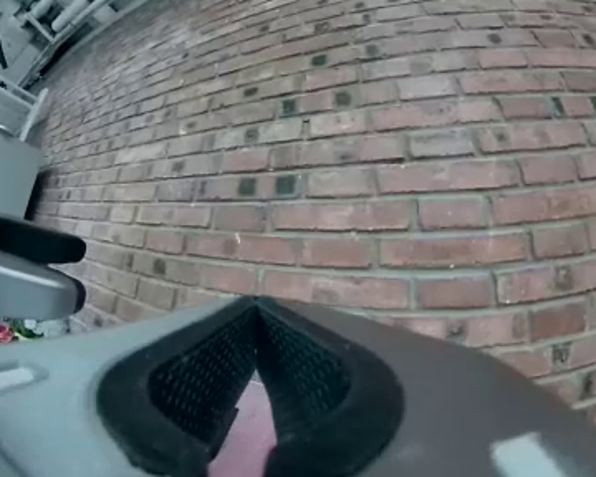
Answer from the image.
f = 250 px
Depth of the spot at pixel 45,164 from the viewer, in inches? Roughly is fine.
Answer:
31 in
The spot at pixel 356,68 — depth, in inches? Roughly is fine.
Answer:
17 in
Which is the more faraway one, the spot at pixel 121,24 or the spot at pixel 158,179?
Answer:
the spot at pixel 121,24
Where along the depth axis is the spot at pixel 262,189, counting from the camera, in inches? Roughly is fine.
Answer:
18 in
